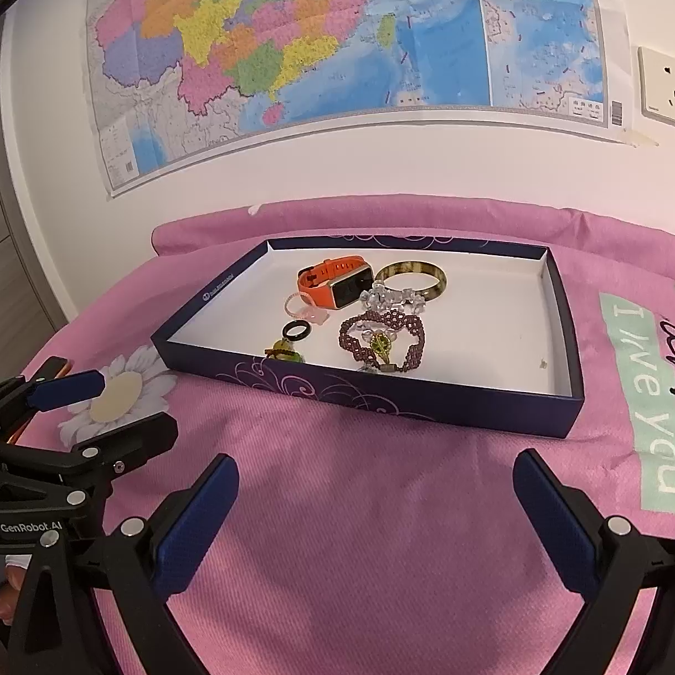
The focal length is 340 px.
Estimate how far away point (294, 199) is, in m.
0.430
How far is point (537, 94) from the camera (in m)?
0.243
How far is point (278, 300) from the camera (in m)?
0.293
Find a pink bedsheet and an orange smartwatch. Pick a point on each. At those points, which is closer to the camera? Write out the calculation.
Pink bedsheet: at (376, 559), depth ≈ 12.7 cm
Orange smartwatch: at (333, 284), depth ≈ 25.6 cm
Comparison: 12.7 < 25.6
Closer: pink bedsheet
